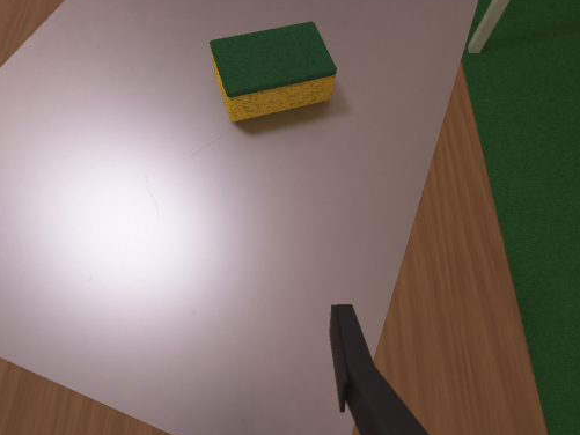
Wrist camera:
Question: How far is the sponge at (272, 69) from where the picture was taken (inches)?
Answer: About 13.0in

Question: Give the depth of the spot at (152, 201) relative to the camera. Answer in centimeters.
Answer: About 31.4cm

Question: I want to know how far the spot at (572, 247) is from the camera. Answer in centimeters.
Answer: About 130.0cm

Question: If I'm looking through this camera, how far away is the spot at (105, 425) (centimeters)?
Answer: About 24.8cm

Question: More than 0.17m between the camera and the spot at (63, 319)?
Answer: Yes

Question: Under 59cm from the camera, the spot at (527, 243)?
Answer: No

